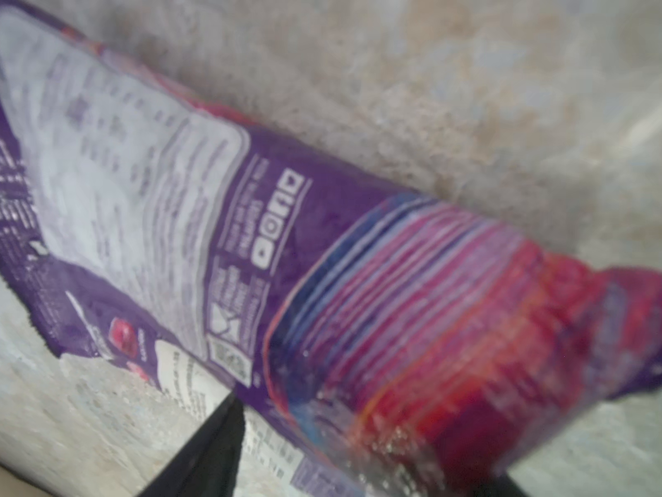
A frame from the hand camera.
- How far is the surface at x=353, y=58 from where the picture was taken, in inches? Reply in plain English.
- Looking through the camera, the surface at x=353, y=58 is about 2.2 in away.
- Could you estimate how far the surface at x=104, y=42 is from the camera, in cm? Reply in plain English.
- Seen from the camera, the surface at x=104, y=42 lies at a depth of 6.9 cm.
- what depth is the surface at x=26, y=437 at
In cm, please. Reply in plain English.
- In camera coordinates, the surface at x=26, y=437 has a depth of 26.9 cm.
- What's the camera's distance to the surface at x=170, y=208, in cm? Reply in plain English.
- The camera is separated from the surface at x=170, y=208 by 5.6 cm.
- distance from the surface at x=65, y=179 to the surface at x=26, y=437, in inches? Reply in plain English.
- As the crow flies, the surface at x=65, y=179 to the surface at x=26, y=437 is 14.1 in.
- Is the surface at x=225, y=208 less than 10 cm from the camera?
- Yes.
